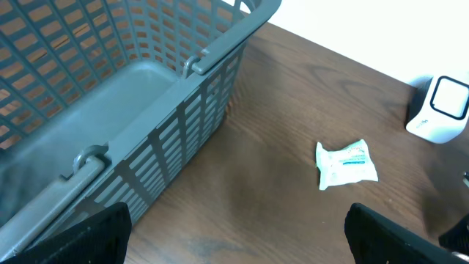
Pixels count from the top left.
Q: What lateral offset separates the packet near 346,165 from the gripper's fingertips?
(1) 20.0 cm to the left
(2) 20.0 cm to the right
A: (2)
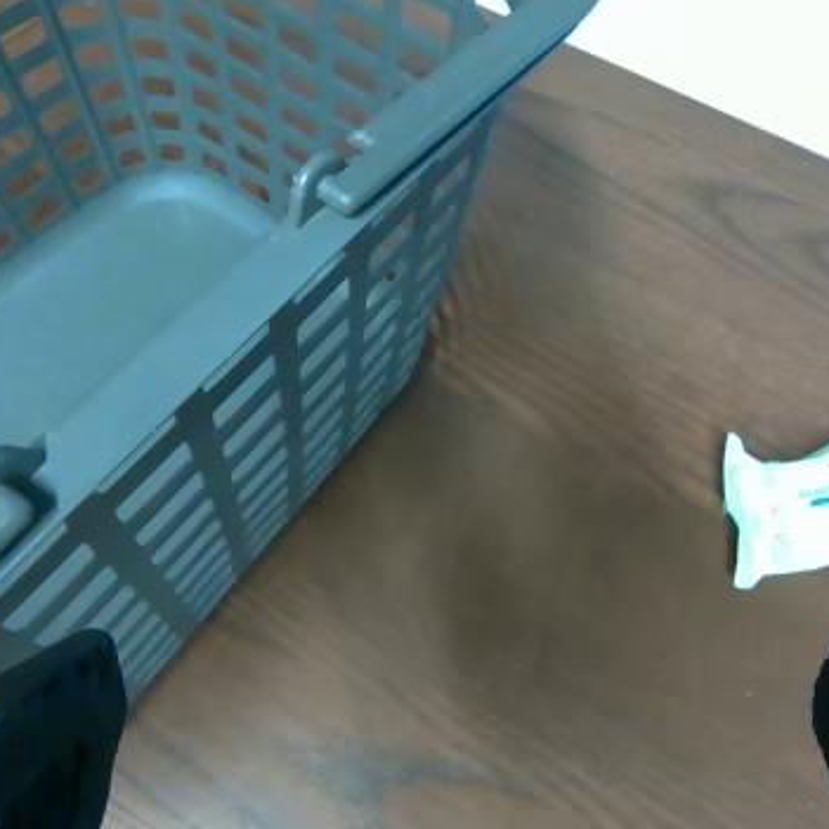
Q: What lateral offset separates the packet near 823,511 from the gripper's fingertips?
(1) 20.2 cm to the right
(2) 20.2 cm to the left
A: (1)
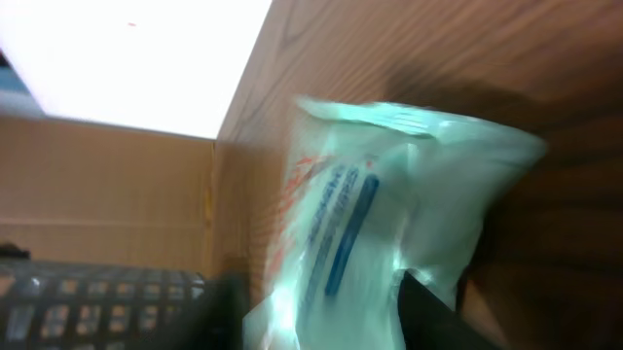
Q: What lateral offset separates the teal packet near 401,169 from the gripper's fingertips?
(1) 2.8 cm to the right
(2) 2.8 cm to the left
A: (1)
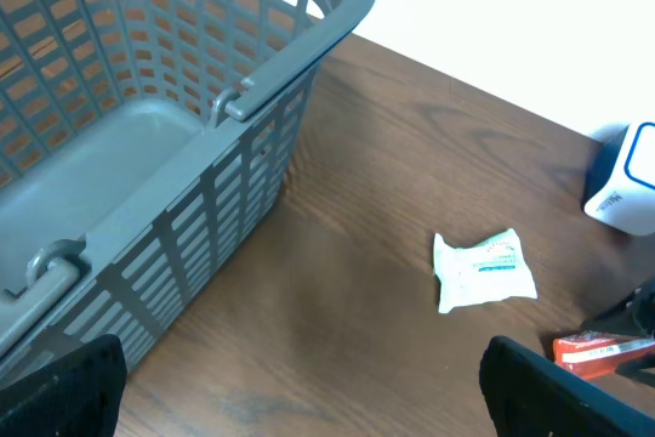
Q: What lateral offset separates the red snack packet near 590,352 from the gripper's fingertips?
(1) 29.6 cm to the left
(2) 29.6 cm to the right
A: (2)
